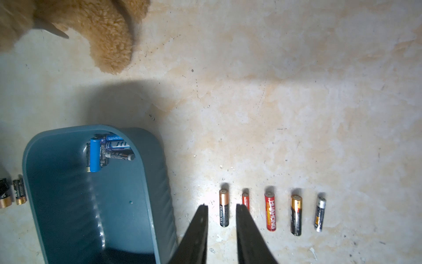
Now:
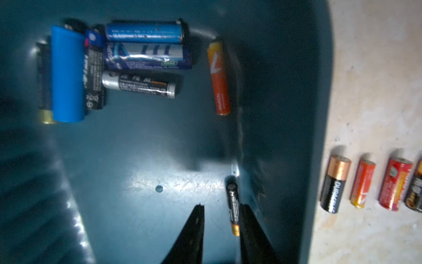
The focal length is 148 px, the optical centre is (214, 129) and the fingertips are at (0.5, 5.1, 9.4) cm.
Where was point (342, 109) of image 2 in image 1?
[222, 161]
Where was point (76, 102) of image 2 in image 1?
[97, 164]
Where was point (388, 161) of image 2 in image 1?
[266, 194]
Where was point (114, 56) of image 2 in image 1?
[108, 147]
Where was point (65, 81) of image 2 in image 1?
[93, 157]
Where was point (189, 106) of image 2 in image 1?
[138, 164]
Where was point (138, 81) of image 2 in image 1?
[117, 155]
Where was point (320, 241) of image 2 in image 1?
[232, 250]
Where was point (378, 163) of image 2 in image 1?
[258, 195]
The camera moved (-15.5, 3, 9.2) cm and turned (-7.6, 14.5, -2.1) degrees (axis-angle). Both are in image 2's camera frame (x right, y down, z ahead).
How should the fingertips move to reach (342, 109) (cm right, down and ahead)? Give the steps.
Same point in image 1: (222, 161)
Lens distortion: small
Corrected for the turn = (222, 161) rotated by (7.6, -14.5, 2.1) degrees = (183, 141)
Disparity in x = 183 − 342 = -159 px
Pixels from centre = 183 − 214 = -31 px
Depth = (focal length × move right − pixels from centre × move ahead) ÷ disparity = (148 × (-15.5) − (-31) × 9.2) ÷ (-159) = (-2294 − (-285.2)) ÷ (-159) = -2008.8 ÷ (-159) = 12.6 cm
Right of the camera = (x − centre x) × depth ÷ focal length = (342 − 214) × 12.6 ÷ 148 = 10.9 cm
Down from the camera = (y − centre y) × depth ÷ focal length = (109 − 129) × 12.6 ÷ 148 = -1.7 cm
From the fingertips = (right, down, depth) − fingertips = (10.9, -1.7, 12.6) − (0.5, 5.1, 9.4) = (10.4, -6.8, 3.2) cm
Would the fingertips close on that exact spot? no
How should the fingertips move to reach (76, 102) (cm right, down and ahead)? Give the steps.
Same point in image 1: (97, 164)
Lens distortion: small
Corrected for the turn = (97, 164) rotated by (7.6, -14.5, 2.1) degrees = (22, 145)
Disparity in x = 22 − 76 = -54 px
Pixels from centre = 22 − 214 = -192 px
Depth = (focal length × move right − pixels from centre × move ahead) ÷ disparity = (148 × (-15.5) − (-192) × 9.2) ÷ (-54) = (-2294 − (-1766.4)) ÷ (-54) = -527.6 ÷ (-54) = 9.8 cm
Right of the camera = (x − centre x) × depth ÷ focal length = (76 − 214) × 9.8 ÷ 148 = -9.1 cm
Down from the camera = (y − centre y) × depth ÷ focal length = (102 − 129) × 9.8 ÷ 148 = -1.8 cm
From the fingertips = (right, down, depth) − fingertips = (-9.1, -1.8, 9.8) − (0.5, 5.1, 9.4) = (-9.6, -6.9, 0.4) cm
Would the fingertips close on that exact spot? no
